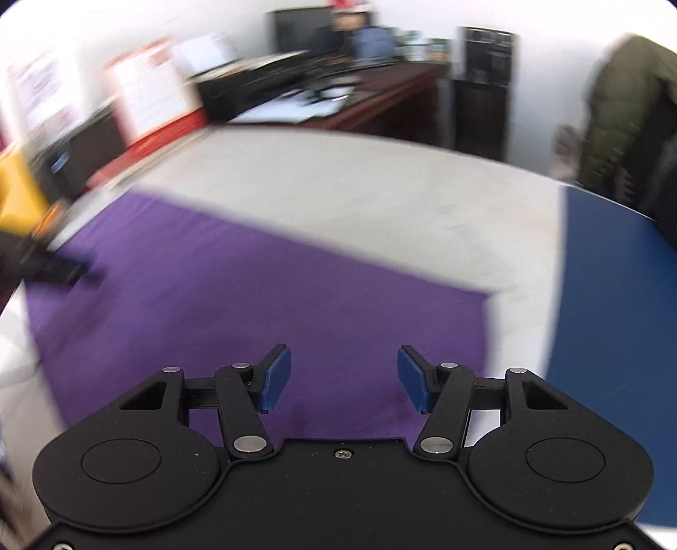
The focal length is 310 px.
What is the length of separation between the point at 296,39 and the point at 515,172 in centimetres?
132.8

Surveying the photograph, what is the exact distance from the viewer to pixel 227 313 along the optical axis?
0.249 metres

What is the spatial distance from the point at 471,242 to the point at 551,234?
9.4cm

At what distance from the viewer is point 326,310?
24.0cm

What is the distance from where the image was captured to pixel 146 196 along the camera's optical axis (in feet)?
1.517

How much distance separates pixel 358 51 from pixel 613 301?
5.671ft

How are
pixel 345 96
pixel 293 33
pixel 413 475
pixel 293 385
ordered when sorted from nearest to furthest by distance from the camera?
pixel 413 475 → pixel 293 385 → pixel 345 96 → pixel 293 33

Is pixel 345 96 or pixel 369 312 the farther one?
pixel 345 96

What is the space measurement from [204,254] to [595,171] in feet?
3.575

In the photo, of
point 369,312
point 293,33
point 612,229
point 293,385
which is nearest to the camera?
point 293,385

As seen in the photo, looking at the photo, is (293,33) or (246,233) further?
(293,33)

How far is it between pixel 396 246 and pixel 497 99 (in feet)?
4.593

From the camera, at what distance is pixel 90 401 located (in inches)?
7.60

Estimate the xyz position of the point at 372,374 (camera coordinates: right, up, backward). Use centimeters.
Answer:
(1.9, -6.3, -19.7)

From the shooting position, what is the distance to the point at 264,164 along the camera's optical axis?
46.3cm

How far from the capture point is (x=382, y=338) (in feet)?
0.707

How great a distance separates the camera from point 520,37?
3.532 feet

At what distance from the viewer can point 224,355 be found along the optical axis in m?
0.219

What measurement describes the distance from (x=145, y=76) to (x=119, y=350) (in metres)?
0.594

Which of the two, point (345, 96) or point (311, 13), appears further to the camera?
point (311, 13)

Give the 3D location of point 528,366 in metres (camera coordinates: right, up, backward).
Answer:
(0.127, -0.062, -0.183)

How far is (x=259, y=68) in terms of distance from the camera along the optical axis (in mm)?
770

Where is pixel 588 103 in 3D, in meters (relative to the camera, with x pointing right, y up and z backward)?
(0.816, 0.572, -0.687)
